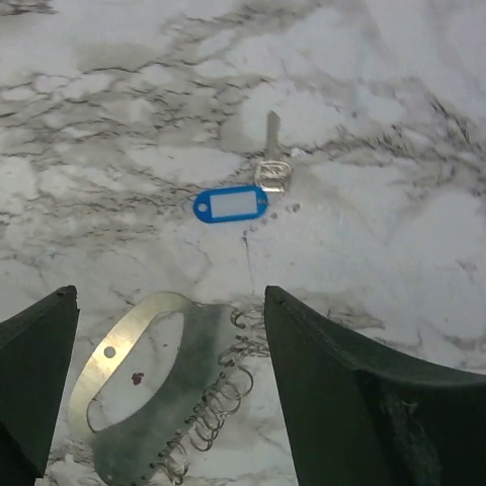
Q: Seen from the wrist camera, if the gripper carried a box over to the blue tag @ <238, 203>, which way would the gripper move, right or left? Answer in JSON.
A: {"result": "right"}
Q: If I add a logo on one half, which half makes it overlap the metal plate @ <128, 446>, left or right? Answer in JSON.
A: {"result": "left"}
Q: To keep the metal plate @ <128, 446> in view, which half of the photo should you cover, the right or left? Answer in JSON.
A: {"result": "right"}
